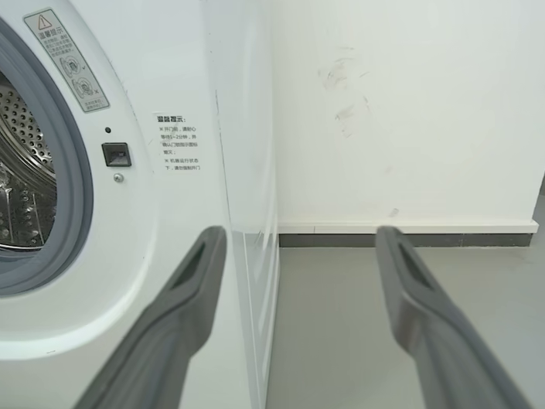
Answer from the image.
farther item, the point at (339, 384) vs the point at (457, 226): point at (457, 226)
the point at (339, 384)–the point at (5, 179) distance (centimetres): 75
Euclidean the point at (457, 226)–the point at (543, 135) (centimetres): 30
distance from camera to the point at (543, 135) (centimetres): 89
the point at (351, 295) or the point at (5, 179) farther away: point at (351, 295)
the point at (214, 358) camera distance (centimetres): 44
